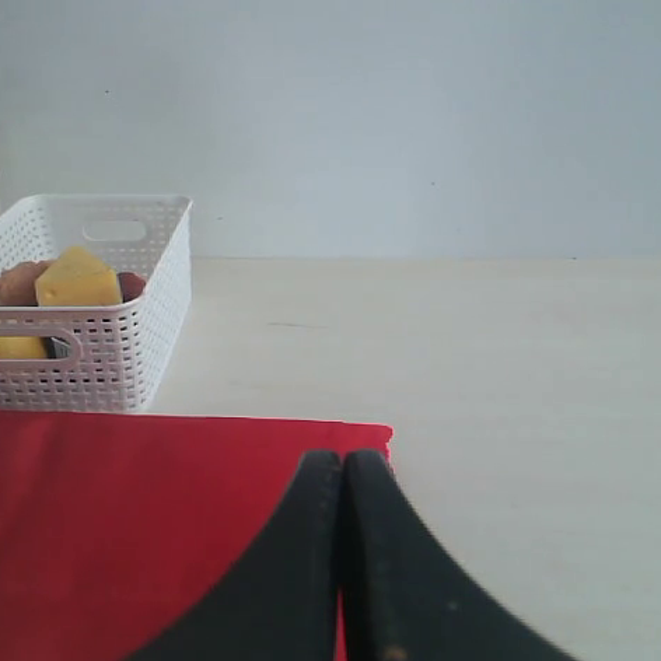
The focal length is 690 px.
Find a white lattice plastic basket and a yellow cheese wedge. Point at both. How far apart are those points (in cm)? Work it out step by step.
White lattice plastic basket: at (111, 370), depth ≈ 44.5 cm
Yellow cheese wedge: at (77, 279), depth ≈ 46.5 cm
Difference across the image ≈ 6.6 cm
Depth difference = 46.5 - 44.5 = 2.0 cm
Straight-line distance = √(difference across the image² + depth difference²) = √(6.6² + 2.0²) = 6.9 cm
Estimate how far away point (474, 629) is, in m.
0.068
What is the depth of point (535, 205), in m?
0.678
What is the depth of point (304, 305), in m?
0.615
